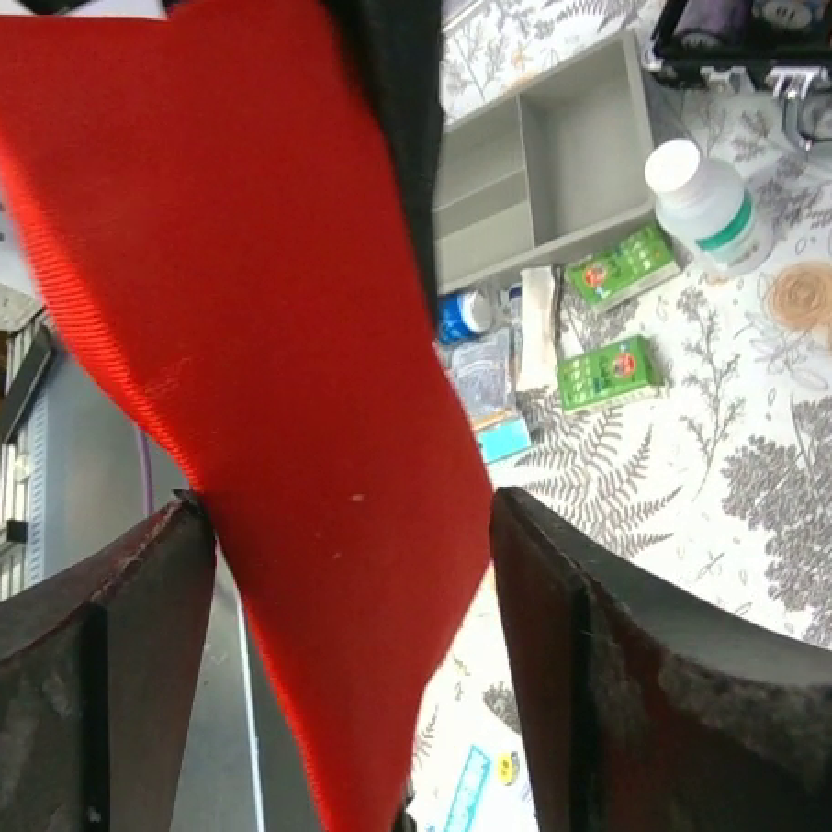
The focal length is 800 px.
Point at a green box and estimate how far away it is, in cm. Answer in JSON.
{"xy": [612, 377], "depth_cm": 48.7}
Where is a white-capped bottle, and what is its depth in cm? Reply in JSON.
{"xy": [704, 208], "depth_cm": 41.2}
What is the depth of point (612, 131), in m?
0.55
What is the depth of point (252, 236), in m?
0.14
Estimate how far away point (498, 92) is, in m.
0.64
